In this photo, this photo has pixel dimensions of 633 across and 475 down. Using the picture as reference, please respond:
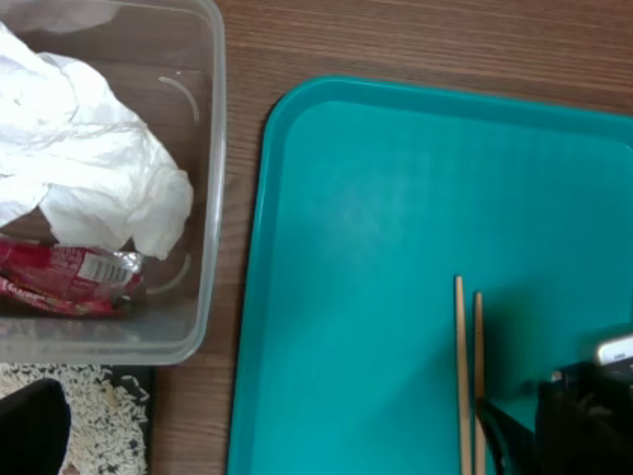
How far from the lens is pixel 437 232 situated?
0.353m

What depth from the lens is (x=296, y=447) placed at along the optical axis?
13.60 inches

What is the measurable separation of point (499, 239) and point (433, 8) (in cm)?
17.2

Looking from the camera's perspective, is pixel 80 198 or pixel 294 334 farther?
pixel 294 334

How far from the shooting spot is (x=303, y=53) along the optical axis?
1.111ft

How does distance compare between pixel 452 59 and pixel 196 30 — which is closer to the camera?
pixel 196 30

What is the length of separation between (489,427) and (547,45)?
0.275 m

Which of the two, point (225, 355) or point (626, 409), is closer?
point (626, 409)

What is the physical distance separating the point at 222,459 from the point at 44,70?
10.90 inches

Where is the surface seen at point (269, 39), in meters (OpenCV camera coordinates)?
(-0.033, -0.136, 0.335)

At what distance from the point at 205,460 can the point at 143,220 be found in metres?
0.172

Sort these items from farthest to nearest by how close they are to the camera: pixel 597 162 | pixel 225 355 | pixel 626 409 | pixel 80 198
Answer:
pixel 597 162
pixel 225 355
pixel 80 198
pixel 626 409

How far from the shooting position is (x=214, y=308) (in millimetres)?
337

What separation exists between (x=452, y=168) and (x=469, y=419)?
183 millimetres

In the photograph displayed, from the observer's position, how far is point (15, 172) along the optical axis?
0.963ft

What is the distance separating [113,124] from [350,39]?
170mm

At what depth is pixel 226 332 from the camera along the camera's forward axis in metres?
0.339

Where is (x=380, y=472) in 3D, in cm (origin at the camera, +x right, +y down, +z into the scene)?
(4.6, 16.9, 35.3)

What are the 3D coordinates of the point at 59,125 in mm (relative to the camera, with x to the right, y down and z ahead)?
(-158, -69, 295)

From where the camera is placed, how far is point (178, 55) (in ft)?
1.039

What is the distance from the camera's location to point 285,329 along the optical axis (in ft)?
1.121

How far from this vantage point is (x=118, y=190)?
0.306m

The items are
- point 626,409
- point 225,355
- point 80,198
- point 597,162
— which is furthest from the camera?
point 597,162
